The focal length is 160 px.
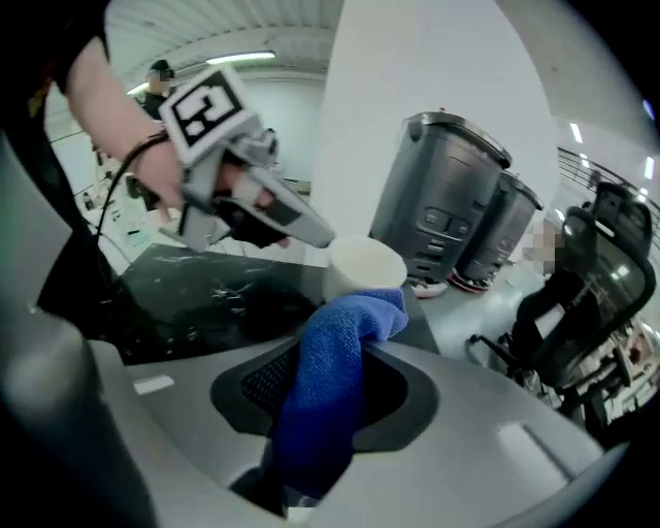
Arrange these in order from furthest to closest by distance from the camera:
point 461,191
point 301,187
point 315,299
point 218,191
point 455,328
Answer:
1. point 301,187
2. point 455,328
3. point 461,191
4. point 315,299
5. point 218,191

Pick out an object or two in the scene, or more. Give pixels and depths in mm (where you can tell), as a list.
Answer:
- blue cloth [328,388]: 81 mm
- mug [364,269]

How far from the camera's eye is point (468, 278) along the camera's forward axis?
3.602 ft

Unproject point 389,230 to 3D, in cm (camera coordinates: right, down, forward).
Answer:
(33.6, -17.1, 83.6)

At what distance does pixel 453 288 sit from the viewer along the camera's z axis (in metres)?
1.173

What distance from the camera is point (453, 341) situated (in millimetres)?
775

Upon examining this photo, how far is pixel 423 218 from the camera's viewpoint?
0.696 meters

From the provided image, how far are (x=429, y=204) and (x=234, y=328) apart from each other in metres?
0.847

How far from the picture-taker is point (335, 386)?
8.1 centimetres

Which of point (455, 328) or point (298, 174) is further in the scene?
point (298, 174)

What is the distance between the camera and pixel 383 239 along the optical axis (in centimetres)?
88.4

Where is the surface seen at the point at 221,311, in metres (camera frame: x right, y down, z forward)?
(-0.127, 0.060, 0.156)

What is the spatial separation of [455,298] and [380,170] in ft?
4.095

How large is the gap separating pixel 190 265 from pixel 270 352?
0.216 m

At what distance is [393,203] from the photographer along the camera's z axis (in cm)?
80.2

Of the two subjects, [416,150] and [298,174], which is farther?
[298,174]

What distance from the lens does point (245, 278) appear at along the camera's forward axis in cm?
20.1

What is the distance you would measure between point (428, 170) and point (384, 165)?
1.067 feet
